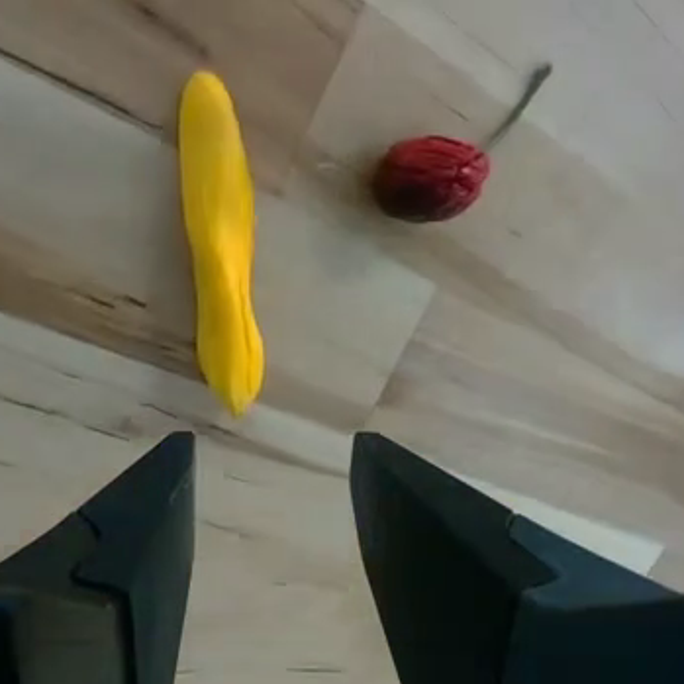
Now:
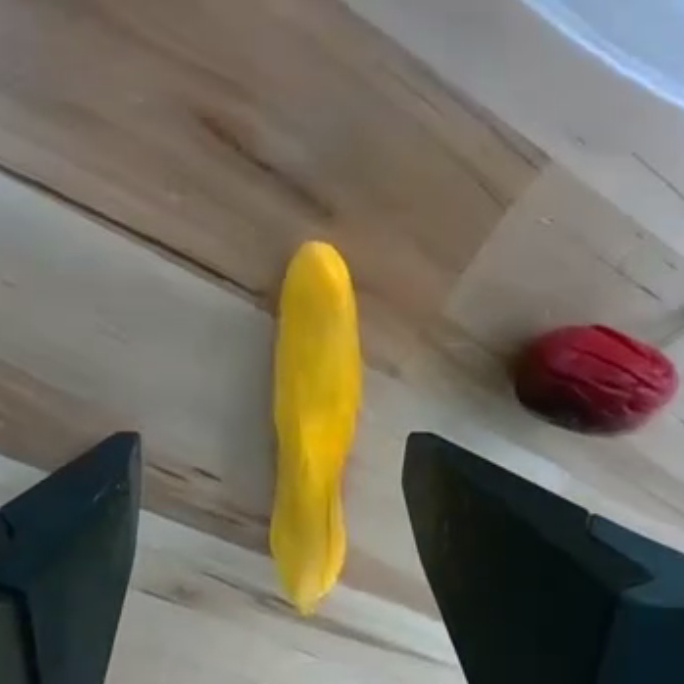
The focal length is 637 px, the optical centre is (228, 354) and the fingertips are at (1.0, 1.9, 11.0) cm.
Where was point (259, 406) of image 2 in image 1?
[171, 232]
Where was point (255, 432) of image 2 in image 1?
[171, 257]
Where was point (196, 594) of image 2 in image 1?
[140, 428]
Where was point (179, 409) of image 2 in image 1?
[104, 239]
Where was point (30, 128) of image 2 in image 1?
out of view
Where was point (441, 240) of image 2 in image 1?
[298, 77]
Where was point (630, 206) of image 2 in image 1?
[431, 42]
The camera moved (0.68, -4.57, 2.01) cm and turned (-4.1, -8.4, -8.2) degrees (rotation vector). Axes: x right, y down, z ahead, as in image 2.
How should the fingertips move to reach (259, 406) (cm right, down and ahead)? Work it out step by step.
Same point in image 1: (171, 232)
Lens distortion: small
Corrected for the turn = (171, 232) rotated by (4.1, 8.4, 8.2) degrees = (286, 184)
Shift in y = 184 - 406 = -222 px
Pixels from centre = 184 - 354 = -170 px
Depth = (focal length * move down - pixels from centre * move ahead) / shift = (637 * (-4.57) - (-170) * 2.01) / (-222) = (-2911.09 - (-341.7)) / (-222) = -2569.39 / (-222) = 11.6 cm
Right of the camera = (x - centre x) * depth / focal length = (259 - 228) * 11.6 / 637 = 0.6 cm
Down from the camera = (y - centre y) * depth / focal length = (406 - 354) * 11.6 / 637 = 0.9 cm
Offset = (right, down, depth) - fingertips = (0.6, 0.9, 11.6) - (1.0, 1.9, 11.0) = (-0.4, -1.0, 0.6) cm
Between the fingers? maybe
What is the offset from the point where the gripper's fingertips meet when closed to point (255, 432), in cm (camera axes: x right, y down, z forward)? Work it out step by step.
Same point in image 1: (171, 257)
Lens distortion: small
Corrected for the turn = (171, 257) rotated by (4.1, 8.4, 8.2) degrees = (282, 209)
Shift in y = 209 - 432 = -223 px
Pixels from centre = 209 - 354 = -145 px
Depth = (focal length * move down - pixels from centre * move ahead) / shift = (637 * (-4.57) - (-145) * 2.01) / (-223) = (-2911.09 - (-291.45)) / (-223) = -2619.64 / (-223) = 11.7 cm
Right of the camera = (x - centre x) * depth / focal length = (255 - 228) * 11.7 / 637 = 0.5 cm
Down from the camera = (y - centre y) * depth / focal length = (432 - 354) * 11.7 / 637 = 1.4 cm
Offset = (right, down, depth) - fingertips = (0.5, 1.4, 11.7) - (1.0, 1.9, 11.0) = (-0.5, -0.5, 0.7) cm
Between the fingers? maybe
